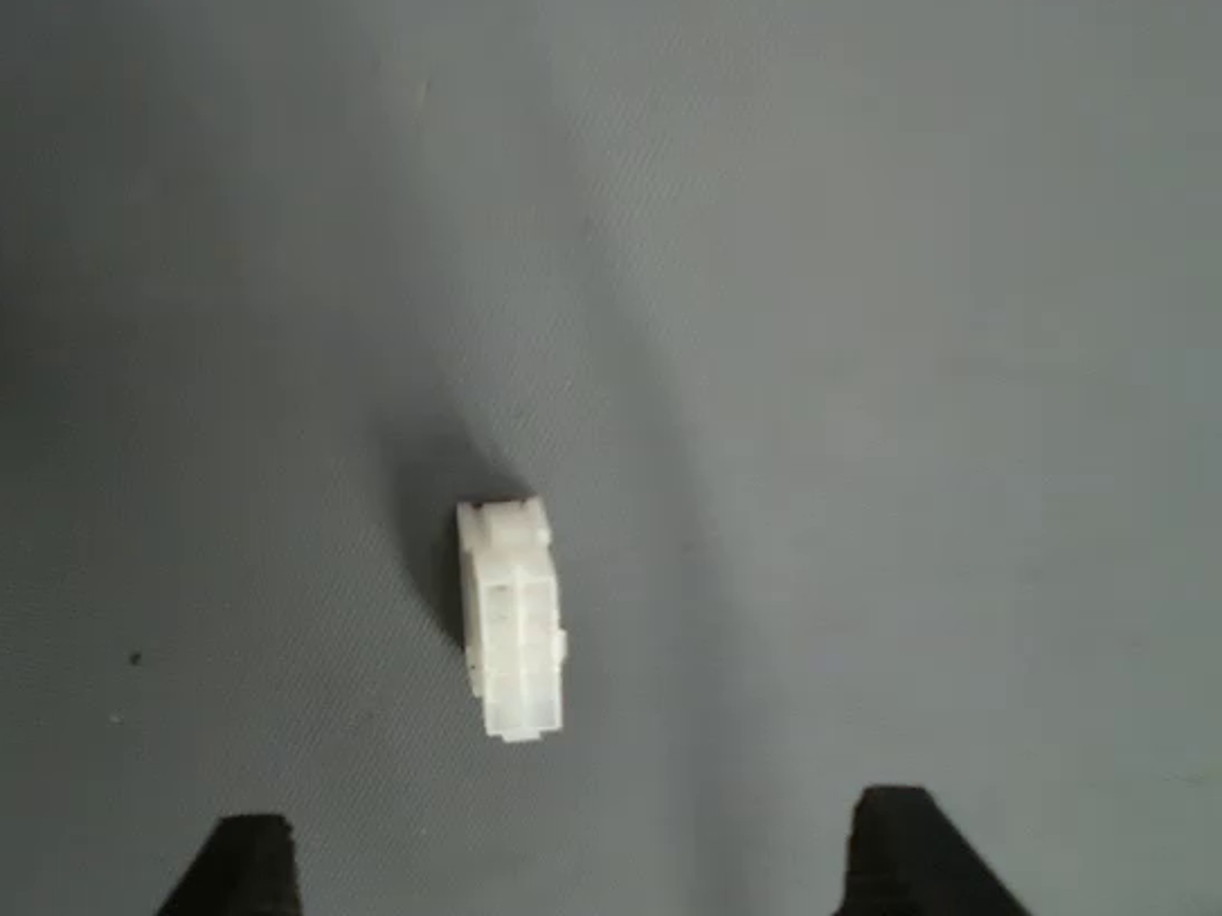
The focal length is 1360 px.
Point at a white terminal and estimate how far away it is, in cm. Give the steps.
Location: (509, 575)
Edges: (505, 502), (522, 738)
Size in pixels = sqrt((522 - 505)**2 + (738 - 502)**2) = 237 px
Physical size ~ 3.1 cm
Distance from the camera = focal length * physical size / size in pixels = 1360 * 3.1 / 237 = 17.8 cm
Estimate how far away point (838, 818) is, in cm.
21.5
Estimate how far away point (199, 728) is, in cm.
19.8
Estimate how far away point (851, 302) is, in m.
0.185
